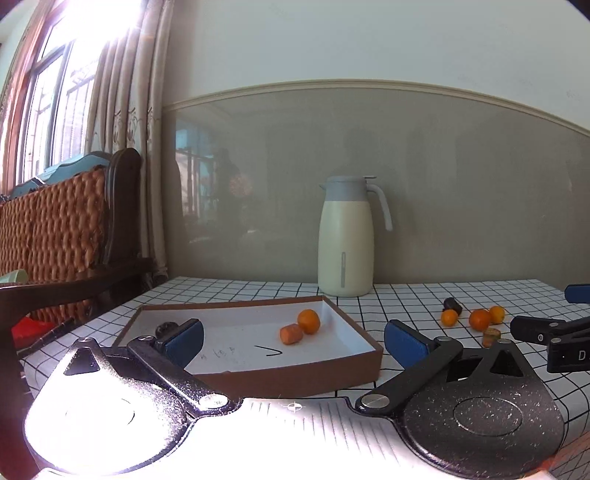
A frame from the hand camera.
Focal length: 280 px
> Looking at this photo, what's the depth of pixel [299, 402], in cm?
6.2 cm
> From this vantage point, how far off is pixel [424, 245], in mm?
701 mm
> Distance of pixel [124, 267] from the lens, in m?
0.625 m
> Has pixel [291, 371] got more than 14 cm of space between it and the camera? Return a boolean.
true
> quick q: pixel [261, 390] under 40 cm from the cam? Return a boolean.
true
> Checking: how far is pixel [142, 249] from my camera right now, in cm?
76.9 cm
